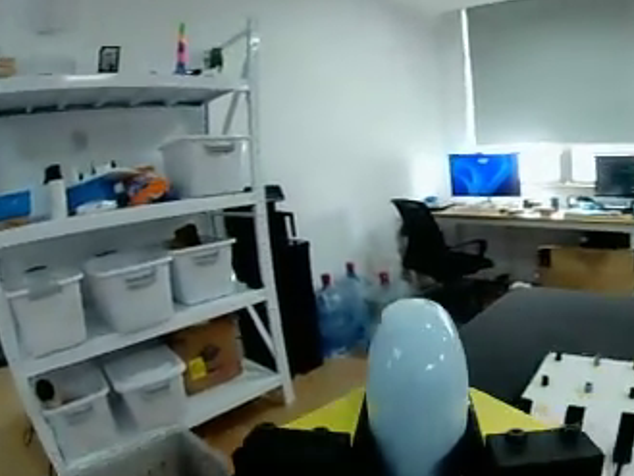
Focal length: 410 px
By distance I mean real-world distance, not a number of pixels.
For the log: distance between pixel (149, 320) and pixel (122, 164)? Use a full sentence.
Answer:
Pixel (122, 164) lies at a distance from pixel (149, 320) of about 785 mm.
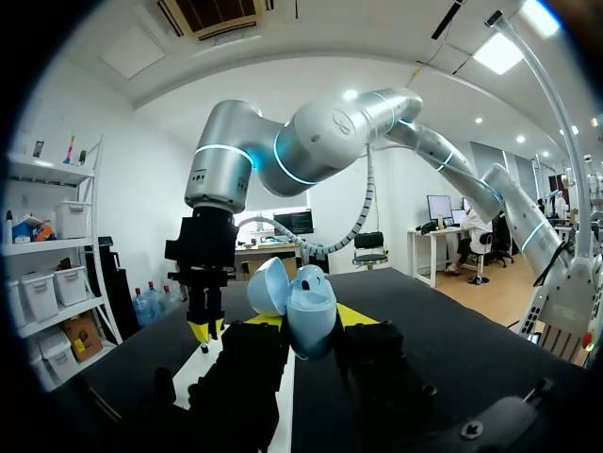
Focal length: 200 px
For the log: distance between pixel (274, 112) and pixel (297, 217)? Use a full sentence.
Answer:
Pixel (297, 217) lies at a distance from pixel (274, 112) of about 1501 mm.
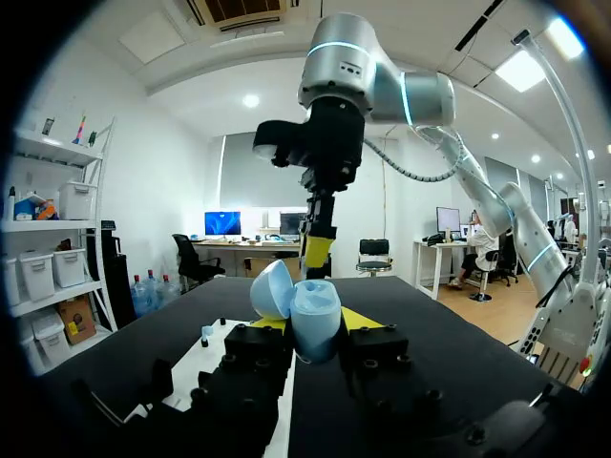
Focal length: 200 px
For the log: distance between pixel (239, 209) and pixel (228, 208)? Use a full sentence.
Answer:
Pixel (228, 208) lies at a distance from pixel (239, 209) of about 186 mm.
